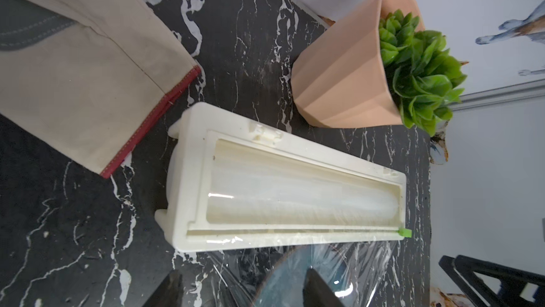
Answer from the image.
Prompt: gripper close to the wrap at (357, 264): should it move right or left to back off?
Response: Left.

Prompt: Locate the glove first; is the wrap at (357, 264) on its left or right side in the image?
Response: Right.

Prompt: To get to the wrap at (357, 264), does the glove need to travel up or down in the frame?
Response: Down.

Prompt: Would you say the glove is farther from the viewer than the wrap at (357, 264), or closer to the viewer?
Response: Closer.

